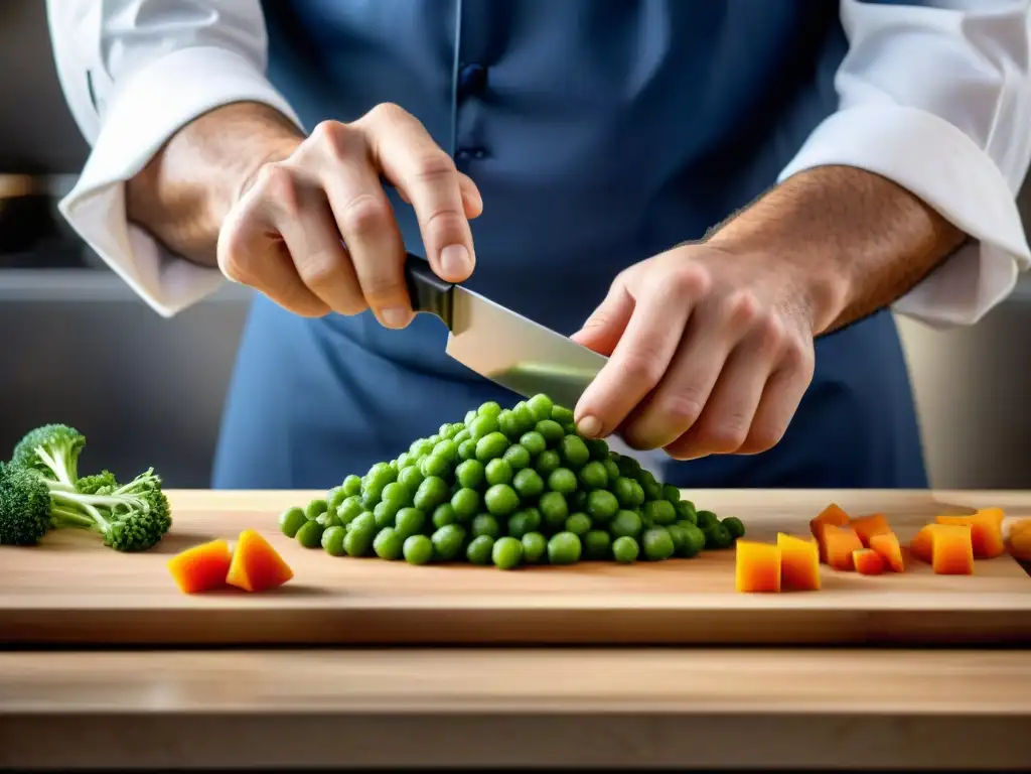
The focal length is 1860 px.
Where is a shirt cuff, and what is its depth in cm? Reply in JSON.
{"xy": [137, 145], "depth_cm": 88.6}
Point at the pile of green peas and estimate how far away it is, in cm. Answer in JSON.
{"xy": [510, 499], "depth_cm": 76.5}
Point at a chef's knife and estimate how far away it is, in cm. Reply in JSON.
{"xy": [502, 340], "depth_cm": 81.5}
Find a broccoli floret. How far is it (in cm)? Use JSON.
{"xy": [116, 511], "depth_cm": 81.0}
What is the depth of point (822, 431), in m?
0.962
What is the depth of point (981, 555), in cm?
78.9
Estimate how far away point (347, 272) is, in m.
0.777
